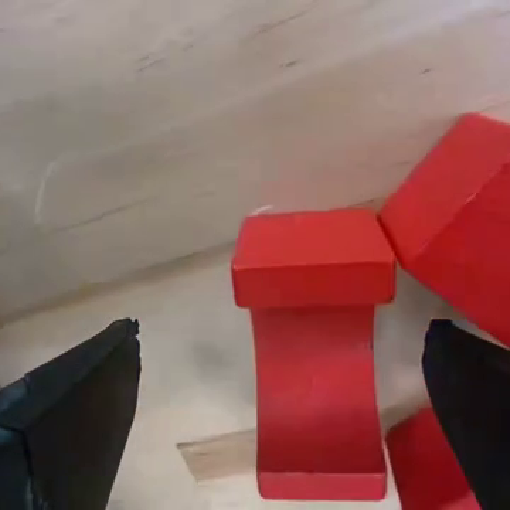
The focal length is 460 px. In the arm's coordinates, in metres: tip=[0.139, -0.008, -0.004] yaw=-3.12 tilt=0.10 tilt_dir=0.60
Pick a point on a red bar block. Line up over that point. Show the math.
Red bar block: at (315, 261)
Spot straight below the gripper: (284, 339)
Error right in the picture ≈ 0.005 m
Error up in the picture ≈ 0.028 m
Picture right, in the arm's axes = (cos(yaw), sin(yaw)) = (cos(-3.12), sin(-3.12)) = (-1.000, -0.022)
Picture up, in the arm's axes = (-sin(yaw), cos(yaw)) = (0.022, -1.000)
Move = error right * picture right + error up * picture up = 0.005 * (-1.000, -0.022) + 0.028 * (0.022, -1.000) = (-0.004, -0.028) m
Goal = tip + move = (0.139, -0.008) + (-0.004, -0.028) = (0.135, -0.036) m
Distance to move = sqrt((-0.004)^2 + (-0.028)^2) = 0.028 m
Already lined up (within 0.02 m)? 0.028 >= 0.02, so no
